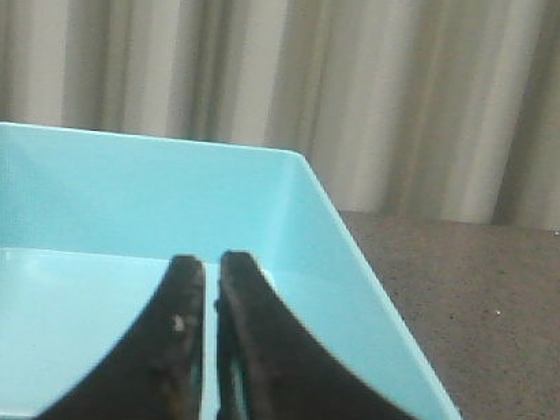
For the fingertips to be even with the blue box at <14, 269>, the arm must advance three hundred thirty-three millimetres.
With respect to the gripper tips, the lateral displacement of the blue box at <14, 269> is one hundred thirty-eight millimetres to the left.
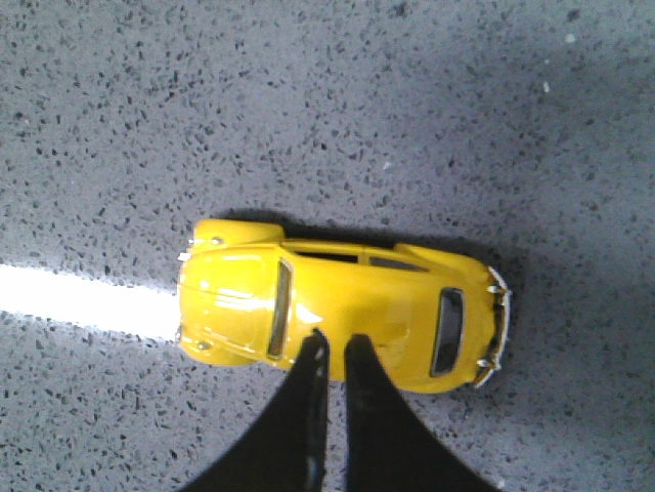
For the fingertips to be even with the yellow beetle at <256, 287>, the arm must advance thirty-five millimetres.
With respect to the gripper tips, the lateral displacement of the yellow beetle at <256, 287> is twenty-two millimetres to the left.
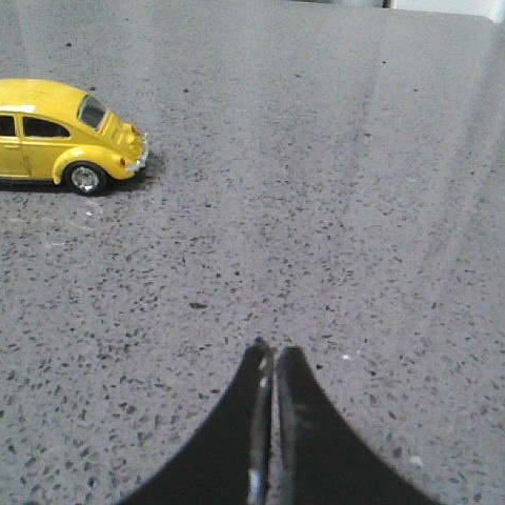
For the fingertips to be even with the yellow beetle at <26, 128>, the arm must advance one hundred twenty-nine millimetres.
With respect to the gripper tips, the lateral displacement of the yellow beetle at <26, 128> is one hundred six millimetres to the left.
